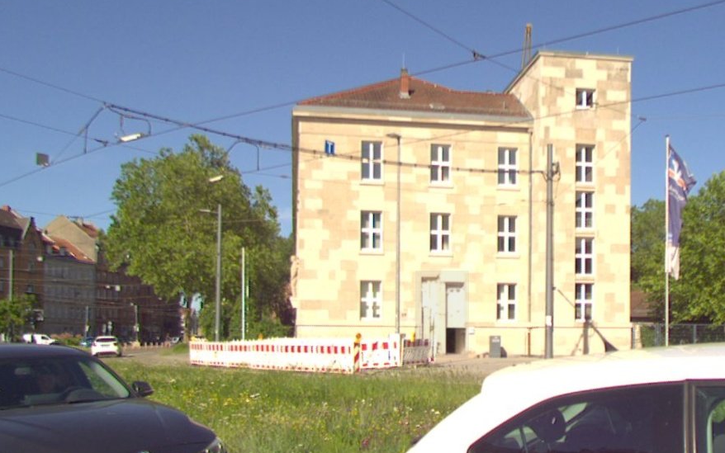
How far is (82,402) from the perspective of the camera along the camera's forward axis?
662 cm

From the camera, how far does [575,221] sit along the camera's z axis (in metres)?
42.2

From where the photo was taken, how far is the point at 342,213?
42504 mm

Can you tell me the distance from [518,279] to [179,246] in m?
30.6

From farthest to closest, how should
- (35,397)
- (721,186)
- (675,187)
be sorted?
1. (721,186)
2. (675,187)
3. (35,397)

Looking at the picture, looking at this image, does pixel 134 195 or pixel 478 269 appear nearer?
pixel 478 269

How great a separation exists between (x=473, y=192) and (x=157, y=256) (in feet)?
92.7

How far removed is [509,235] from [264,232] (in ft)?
101

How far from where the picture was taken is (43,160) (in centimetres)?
2221

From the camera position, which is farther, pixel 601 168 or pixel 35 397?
pixel 601 168

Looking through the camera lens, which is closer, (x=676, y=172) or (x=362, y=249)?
(x=676, y=172)

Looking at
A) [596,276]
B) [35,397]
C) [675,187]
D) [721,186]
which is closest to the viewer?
[35,397]

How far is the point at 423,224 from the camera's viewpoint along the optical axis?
140 ft

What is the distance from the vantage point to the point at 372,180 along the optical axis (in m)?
43.1

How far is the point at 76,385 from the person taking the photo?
774 cm

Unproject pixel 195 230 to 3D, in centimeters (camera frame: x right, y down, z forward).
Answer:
(-1329, 41, 6805)

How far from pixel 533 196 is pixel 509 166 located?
319cm

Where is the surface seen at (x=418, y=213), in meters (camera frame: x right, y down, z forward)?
(2.92, -0.63, 42.84)

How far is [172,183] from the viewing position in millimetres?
66113

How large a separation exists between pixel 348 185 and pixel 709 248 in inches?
1410

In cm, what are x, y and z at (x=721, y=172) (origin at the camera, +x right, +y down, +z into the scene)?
(3024, -451, 6802)

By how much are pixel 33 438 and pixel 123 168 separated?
66.8 metres

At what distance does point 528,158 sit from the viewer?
143 feet
